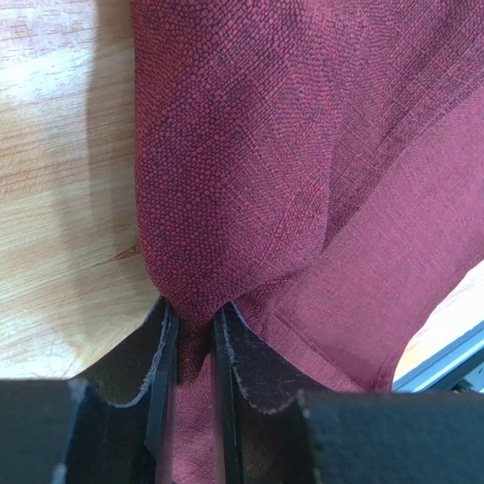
[request] How far do I shift left or right to line up with the soft dark red cloth napkin at x=327, y=151? I need it in inches.
[reply] 1.6 in to the right
[request] Along the gripper's pointing direction, how far is the fingertip plane from the soft dark red cloth napkin at x=327, y=151? I need it in inches.
[reply] about 1.3 in
